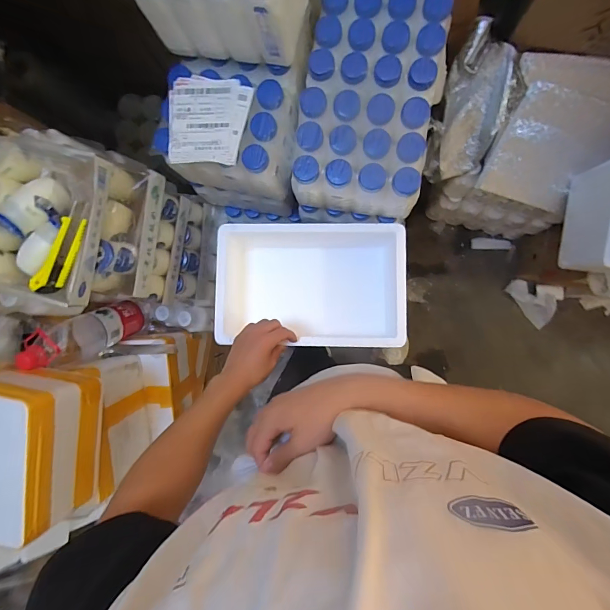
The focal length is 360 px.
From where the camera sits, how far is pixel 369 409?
351 millimetres

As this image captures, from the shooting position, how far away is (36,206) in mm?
540

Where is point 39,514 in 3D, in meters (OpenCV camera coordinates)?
(-0.393, 0.310, 0.531)

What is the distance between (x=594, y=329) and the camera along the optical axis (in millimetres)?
1237

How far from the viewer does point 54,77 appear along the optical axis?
119.2 cm

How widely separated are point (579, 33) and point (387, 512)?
0.948 metres

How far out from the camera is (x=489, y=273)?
1316mm

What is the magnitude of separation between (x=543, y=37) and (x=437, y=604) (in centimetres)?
96.7

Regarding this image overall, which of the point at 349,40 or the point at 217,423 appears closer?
the point at 217,423

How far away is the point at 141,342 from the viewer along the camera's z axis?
832 millimetres

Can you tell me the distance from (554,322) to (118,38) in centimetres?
181.8

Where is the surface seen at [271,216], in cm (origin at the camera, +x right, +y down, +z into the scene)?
(-7.9, -20.8, 84.1)

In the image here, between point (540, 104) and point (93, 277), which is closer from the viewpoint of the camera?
point (93, 277)

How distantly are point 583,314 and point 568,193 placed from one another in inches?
23.03

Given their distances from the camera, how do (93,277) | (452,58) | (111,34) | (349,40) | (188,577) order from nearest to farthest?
(188,577)
(349,40)
(93,277)
(452,58)
(111,34)

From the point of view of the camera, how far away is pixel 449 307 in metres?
1.372

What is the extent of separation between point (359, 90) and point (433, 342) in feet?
3.482

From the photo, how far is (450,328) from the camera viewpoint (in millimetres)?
1374

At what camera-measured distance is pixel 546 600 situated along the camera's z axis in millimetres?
161

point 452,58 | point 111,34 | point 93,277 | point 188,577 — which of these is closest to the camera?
point 188,577

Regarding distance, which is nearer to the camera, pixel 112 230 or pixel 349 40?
pixel 349 40

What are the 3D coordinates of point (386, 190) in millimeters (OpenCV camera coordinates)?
(126, -177, 556)

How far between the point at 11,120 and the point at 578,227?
1159mm
